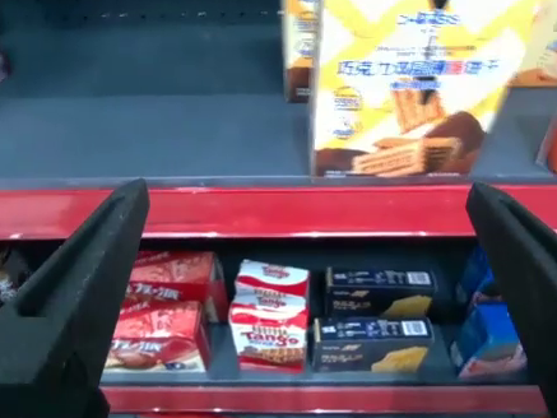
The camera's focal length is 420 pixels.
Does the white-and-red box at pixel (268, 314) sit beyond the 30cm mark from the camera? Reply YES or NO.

YES

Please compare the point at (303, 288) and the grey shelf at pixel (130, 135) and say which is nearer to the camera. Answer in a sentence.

Checking the point at (303, 288) against the grey shelf at pixel (130, 135), the one with less depth is the grey shelf at pixel (130, 135).

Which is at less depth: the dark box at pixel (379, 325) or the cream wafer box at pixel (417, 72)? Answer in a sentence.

When the dark box at pixel (379, 325) and the cream wafer box at pixel (417, 72) are compared by distance to the camera, the closer is the cream wafer box.

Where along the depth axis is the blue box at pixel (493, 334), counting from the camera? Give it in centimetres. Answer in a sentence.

Along the camera's viewing axis, the blue box at pixel (493, 334) is 53.7cm out.

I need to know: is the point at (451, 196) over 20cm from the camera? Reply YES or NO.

YES

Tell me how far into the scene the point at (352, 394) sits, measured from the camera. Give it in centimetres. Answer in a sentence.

Seen from the camera, the point at (352, 394) lies at a depth of 62.0cm.

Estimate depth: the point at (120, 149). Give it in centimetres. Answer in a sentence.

The distance from the camera to the point at (120, 149) comes out to 35.1cm.

